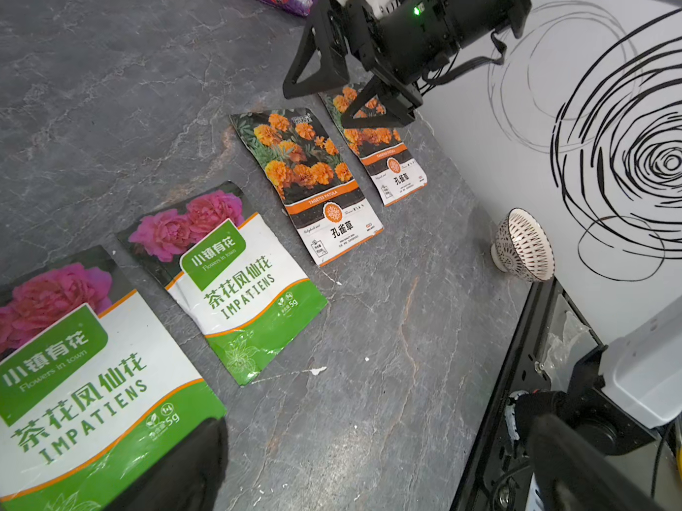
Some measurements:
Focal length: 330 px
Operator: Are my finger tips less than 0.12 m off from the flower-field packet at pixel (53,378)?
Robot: no
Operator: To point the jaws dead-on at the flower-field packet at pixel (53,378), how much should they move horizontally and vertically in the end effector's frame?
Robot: 0.194 m to the left and 0.071 m down
